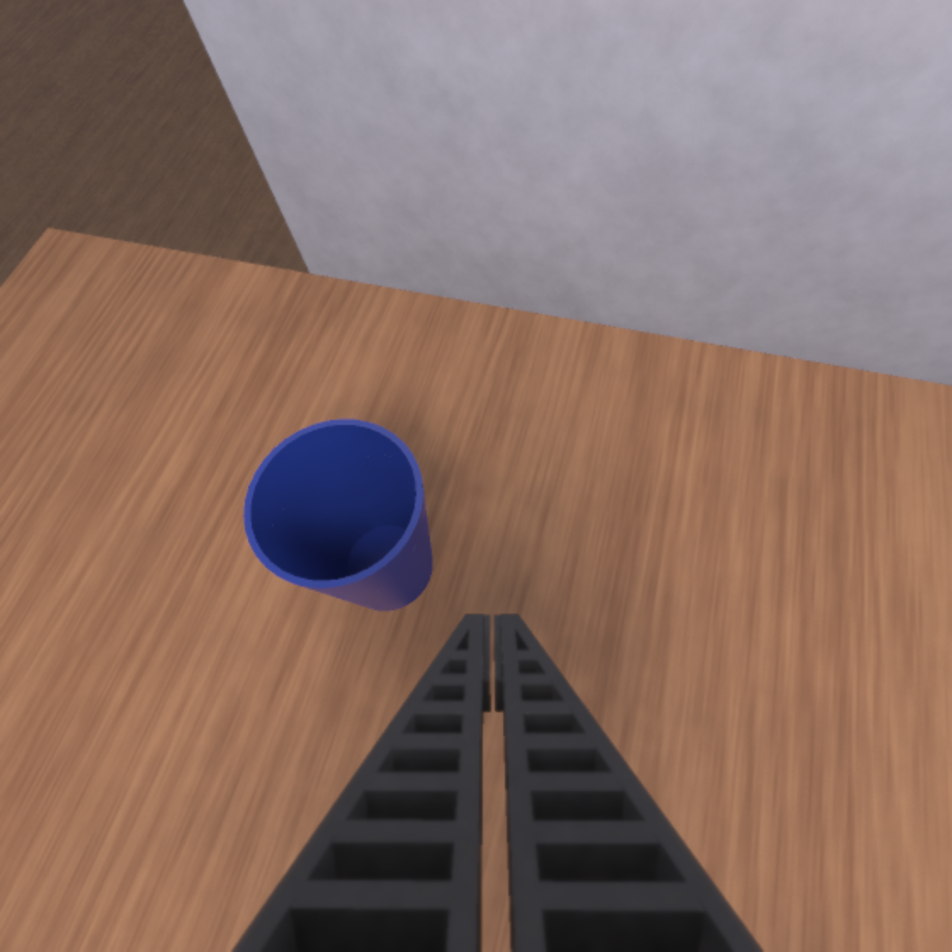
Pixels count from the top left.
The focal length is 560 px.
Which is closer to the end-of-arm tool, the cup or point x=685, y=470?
The cup

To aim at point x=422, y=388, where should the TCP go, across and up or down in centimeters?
4.7 cm to the left and 1.6 cm up

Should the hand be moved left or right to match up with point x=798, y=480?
Right

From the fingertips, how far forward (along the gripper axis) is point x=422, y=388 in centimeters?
Approximately 26.4 cm

